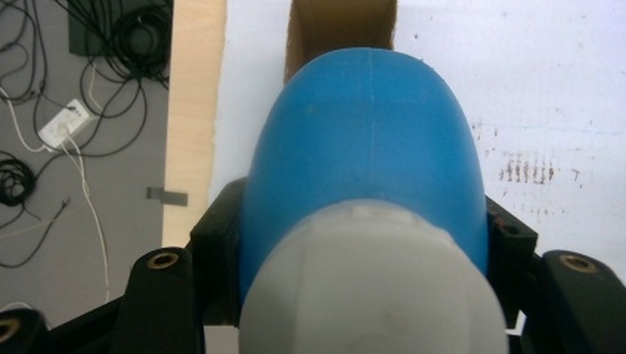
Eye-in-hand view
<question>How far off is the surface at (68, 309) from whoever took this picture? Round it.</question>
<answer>approximately 126 centimetres</answer>
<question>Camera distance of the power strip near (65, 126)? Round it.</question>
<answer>approximately 121 centimetres</answer>
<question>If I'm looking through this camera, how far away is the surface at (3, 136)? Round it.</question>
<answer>approximately 124 centimetres</answer>
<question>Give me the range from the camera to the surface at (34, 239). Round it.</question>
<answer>approximately 126 centimetres</answer>
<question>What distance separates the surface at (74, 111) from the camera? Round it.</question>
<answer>approximately 120 centimetres</answer>
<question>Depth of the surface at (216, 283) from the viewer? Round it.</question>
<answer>approximately 7 centimetres</answer>
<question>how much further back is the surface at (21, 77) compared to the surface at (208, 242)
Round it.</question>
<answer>approximately 114 centimetres</answer>
